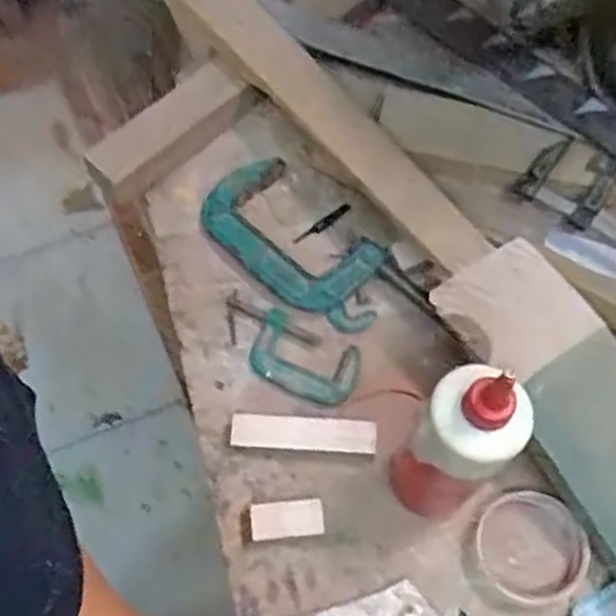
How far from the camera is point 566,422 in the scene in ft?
2.124

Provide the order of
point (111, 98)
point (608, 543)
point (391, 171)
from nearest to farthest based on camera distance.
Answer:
point (608, 543)
point (391, 171)
point (111, 98)

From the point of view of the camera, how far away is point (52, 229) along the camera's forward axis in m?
1.557

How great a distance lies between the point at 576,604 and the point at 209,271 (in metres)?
0.416

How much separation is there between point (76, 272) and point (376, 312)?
3.096 ft

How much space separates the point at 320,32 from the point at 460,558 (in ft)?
1.654

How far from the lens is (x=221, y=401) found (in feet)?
2.282

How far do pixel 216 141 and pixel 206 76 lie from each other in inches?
2.50

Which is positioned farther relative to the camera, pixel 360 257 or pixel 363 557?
pixel 360 257

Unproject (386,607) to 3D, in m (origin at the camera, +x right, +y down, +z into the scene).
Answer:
(0.061, 0.234, 0.632)

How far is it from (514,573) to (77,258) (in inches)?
43.93

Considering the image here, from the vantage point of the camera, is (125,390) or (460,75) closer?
(460,75)

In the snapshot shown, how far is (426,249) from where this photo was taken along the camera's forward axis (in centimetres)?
71.2

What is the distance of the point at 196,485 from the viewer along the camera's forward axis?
4.547 ft

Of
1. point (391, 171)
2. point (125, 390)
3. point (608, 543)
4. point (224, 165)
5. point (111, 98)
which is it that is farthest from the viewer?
point (111, 98)

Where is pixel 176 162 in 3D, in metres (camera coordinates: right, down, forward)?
(-0.130, -0.142, 0.809)

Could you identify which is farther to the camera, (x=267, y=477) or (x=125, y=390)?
(x=125, y=390)

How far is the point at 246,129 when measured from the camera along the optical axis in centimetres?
79.9

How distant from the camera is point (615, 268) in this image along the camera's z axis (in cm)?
76.9

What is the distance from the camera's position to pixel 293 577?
0.640 m

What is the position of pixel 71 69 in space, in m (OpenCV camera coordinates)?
(-0.463, -0.465, 1.615)

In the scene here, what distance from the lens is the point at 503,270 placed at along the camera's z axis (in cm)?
68.8

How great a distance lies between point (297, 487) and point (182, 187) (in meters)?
0.309
